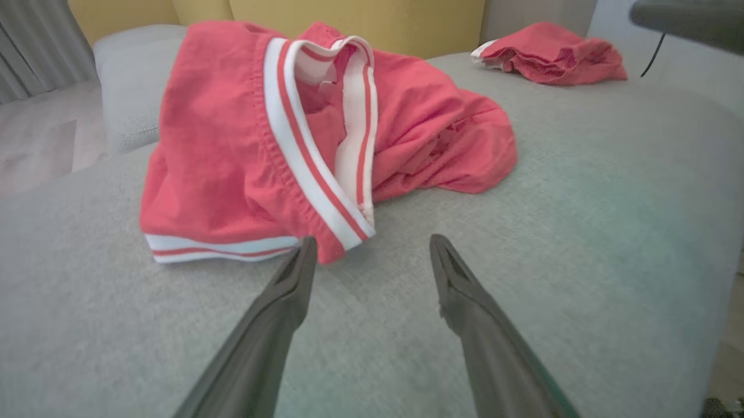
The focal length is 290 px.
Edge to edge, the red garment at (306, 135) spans 22.6 centimetres.
